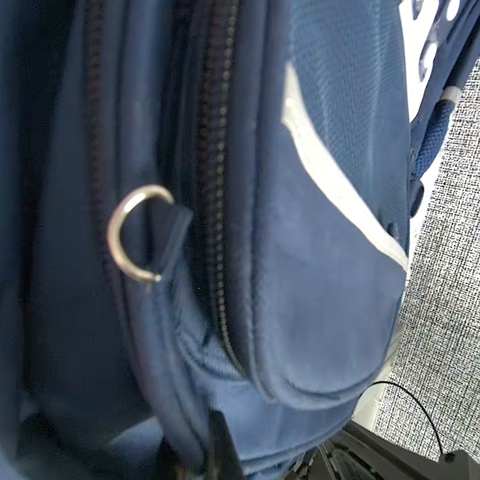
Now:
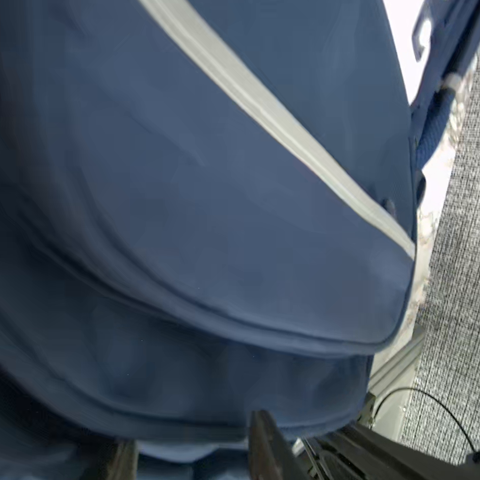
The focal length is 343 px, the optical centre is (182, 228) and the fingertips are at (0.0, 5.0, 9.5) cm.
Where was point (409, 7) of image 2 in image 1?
[419, 37]
